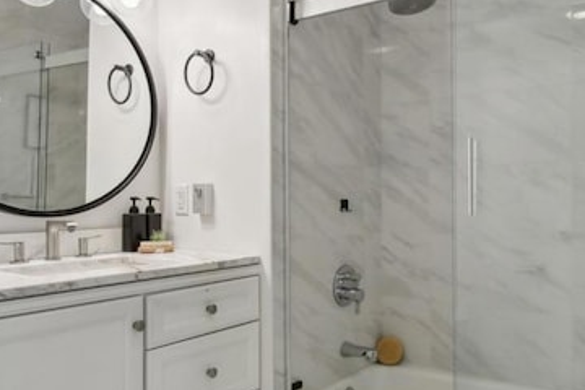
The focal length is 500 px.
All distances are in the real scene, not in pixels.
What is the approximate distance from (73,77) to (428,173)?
1549mm

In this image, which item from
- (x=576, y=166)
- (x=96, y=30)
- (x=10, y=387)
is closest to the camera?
(x=10, y=387)

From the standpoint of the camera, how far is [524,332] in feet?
6.34

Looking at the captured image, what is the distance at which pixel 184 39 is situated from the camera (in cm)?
228

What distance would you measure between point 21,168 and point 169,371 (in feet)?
3.05

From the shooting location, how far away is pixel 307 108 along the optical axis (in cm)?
212

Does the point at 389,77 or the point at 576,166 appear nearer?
the point at 576,166

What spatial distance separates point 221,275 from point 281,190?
0.41 m

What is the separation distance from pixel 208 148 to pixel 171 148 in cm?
25

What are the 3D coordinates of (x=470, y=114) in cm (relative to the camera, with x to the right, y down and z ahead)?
(76, -34, 206)

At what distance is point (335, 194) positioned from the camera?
2.25 meters

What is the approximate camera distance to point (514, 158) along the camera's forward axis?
1939mm

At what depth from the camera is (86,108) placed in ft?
7.06

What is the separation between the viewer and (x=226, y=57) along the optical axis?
2.10 m

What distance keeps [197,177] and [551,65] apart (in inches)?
59.5

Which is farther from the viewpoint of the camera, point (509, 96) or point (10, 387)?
point (509, 96)

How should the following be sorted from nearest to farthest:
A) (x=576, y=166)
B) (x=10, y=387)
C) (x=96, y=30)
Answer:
(x=10, y=387) < (x=576, y=166) < (x=96, y=30)

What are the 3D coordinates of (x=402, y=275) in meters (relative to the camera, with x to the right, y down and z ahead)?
(0.54, 0.40, 2.41)

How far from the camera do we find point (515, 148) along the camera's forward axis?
1940mm

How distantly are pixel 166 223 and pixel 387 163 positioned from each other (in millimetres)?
1072

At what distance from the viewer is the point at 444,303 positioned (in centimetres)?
225

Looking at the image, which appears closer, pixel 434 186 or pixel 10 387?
pixel 10 387

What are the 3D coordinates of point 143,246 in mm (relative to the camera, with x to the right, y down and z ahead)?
(-585, 209, 2112)
